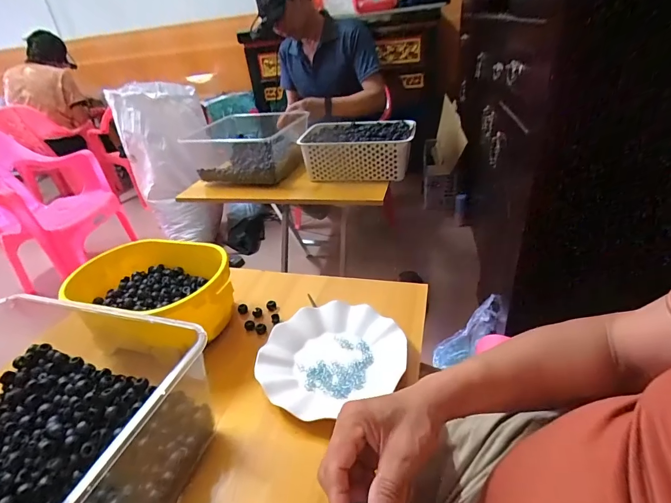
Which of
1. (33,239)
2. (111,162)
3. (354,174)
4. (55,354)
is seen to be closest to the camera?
(55,354)

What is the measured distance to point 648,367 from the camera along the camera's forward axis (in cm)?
34.2

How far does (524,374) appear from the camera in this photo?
1.196 ft

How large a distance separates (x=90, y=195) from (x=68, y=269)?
16.76 inches

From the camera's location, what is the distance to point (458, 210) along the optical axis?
5.645 ft

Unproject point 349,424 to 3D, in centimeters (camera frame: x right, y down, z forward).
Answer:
(1.2, 14.3, 30.3)

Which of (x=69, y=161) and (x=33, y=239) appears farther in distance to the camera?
(x=69, y=161)

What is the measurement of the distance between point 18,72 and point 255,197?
2130mm

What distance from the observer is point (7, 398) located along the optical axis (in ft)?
1.37

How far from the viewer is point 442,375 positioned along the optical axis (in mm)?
356

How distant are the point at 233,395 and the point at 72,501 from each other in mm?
224

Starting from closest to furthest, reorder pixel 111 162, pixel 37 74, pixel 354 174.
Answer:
1. pixel 354 174
2. pixel 37 74
3. pixel 111 162

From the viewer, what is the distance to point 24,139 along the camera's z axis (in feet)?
7.06

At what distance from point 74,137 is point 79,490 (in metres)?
2.70

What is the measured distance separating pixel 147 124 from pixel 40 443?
1.47 metres

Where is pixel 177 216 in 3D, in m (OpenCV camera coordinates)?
(-0.739, -0.166, 1.720)

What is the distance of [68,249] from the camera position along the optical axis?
4.930 feet

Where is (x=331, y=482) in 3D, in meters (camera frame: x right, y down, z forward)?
(-0.003, 0.179, 0.284)

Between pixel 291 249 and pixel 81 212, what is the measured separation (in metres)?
1.00

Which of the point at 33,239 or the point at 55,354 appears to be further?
the point at 33,239

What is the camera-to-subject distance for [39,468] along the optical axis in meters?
0.36

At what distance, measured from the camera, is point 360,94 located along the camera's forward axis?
4.796 feet

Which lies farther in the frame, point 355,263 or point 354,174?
point 355,263
